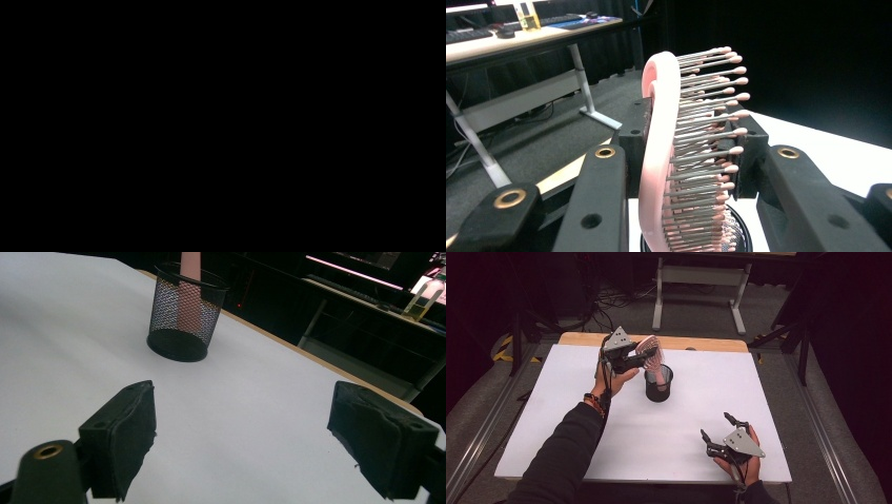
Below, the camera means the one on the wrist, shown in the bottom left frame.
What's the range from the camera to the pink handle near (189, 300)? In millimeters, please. Approximately 247 millimeters
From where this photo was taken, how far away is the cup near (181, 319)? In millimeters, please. Approximately 259 millimeters
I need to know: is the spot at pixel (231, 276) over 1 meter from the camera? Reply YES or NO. YES
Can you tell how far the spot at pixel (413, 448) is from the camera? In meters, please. Approximately 0.060 meters
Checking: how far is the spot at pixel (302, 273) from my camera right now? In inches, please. Approximately 58.4 inches
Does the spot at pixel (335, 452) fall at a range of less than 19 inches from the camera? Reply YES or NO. YES
